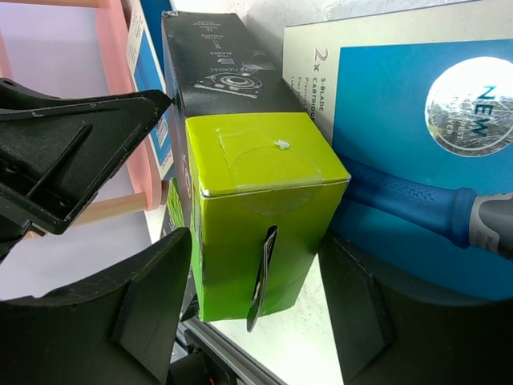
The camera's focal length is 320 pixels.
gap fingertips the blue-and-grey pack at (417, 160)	7.7 cm.
